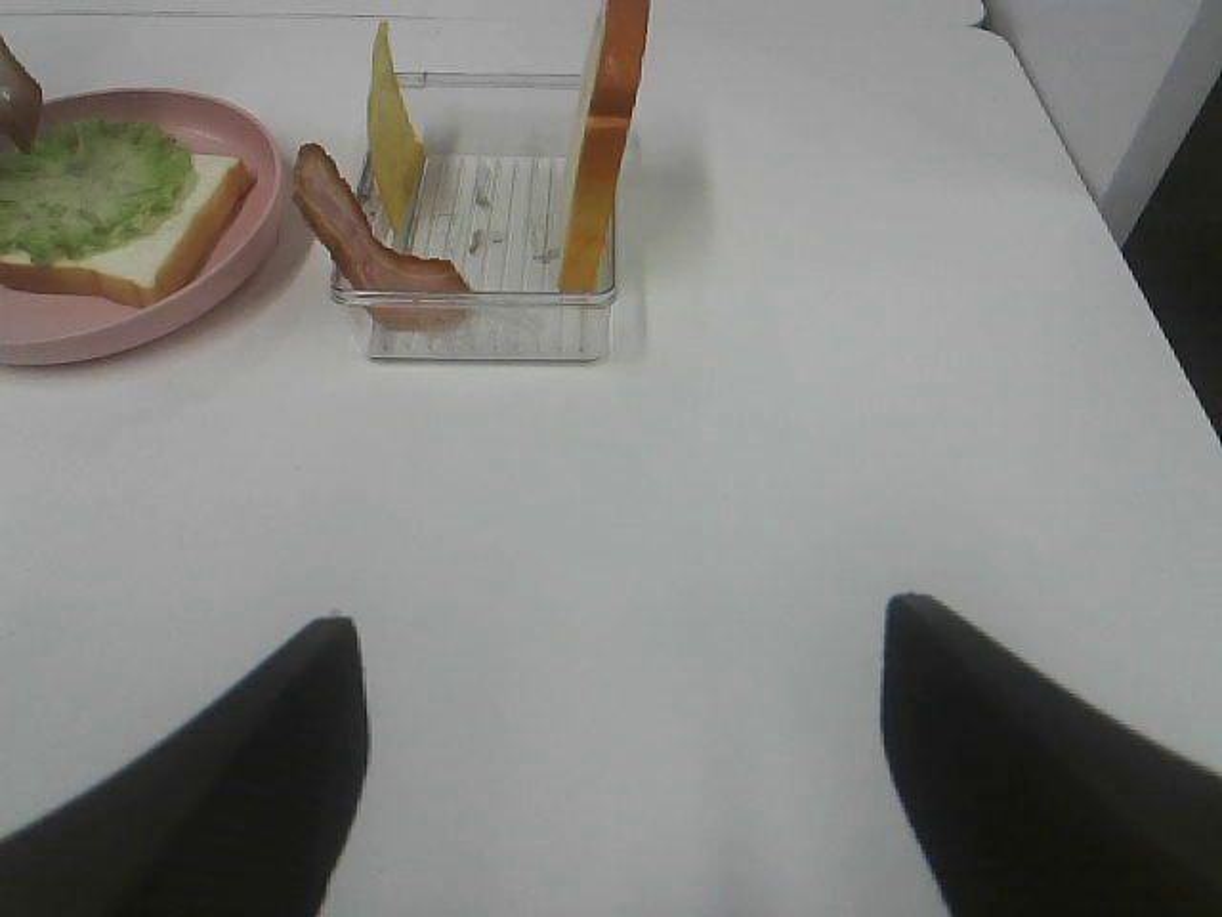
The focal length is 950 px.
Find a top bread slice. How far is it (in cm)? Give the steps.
Pixel: (138, 272)
Opposite edges: (51, 292), (248, 188)
Size in the image = √((248 − 51)² + (292 − 188)²) = 223 px
True size ≈ 11.5 cm
Distance = focal length × true size ÷ size in the image = 950 × 11.5 ÷ 223 = 49.0 cm
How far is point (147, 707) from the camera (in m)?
0.355
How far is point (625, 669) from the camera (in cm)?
36.6
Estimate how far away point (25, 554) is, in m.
0.398
